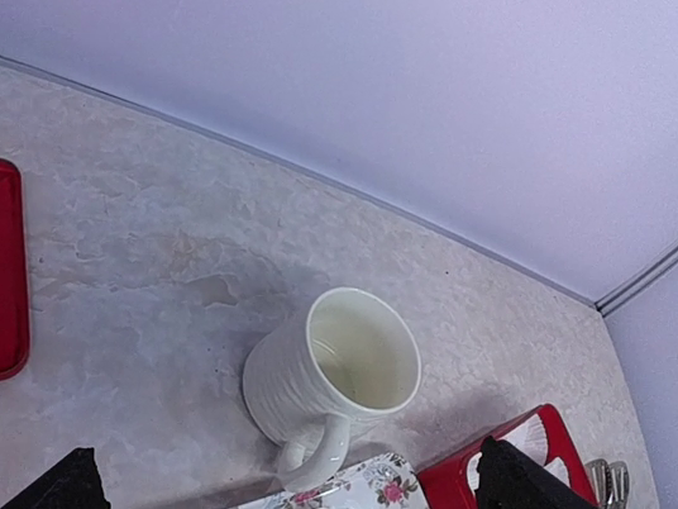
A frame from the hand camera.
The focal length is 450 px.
- Down or up in the picture: which way must the cream mug at column 338, row 367 go to end up at the red box at column 453, row 505?
- down
- Which horizontal direction does the cream mug at column 338, row 367 take toward the red box at column 453, row 505 in this image, right or left?
- right
- If the flowered tray at column 377, row 500 marks the destination, how far should the cream mug at column 338, row 367 travel left/right, up/down and forward/back as the camera sees it? [centimeters]
- right 3 cm, then down 10 cm, then back 4 cm
